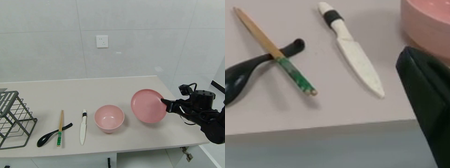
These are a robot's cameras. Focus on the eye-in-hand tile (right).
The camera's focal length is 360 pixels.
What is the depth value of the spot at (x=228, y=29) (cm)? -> 50.2
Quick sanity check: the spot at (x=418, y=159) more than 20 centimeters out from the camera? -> yes
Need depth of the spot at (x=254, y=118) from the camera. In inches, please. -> 15.2
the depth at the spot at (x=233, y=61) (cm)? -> 45.1
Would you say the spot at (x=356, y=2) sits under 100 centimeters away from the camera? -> yes
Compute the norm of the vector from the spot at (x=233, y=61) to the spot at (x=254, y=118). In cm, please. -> 10.3
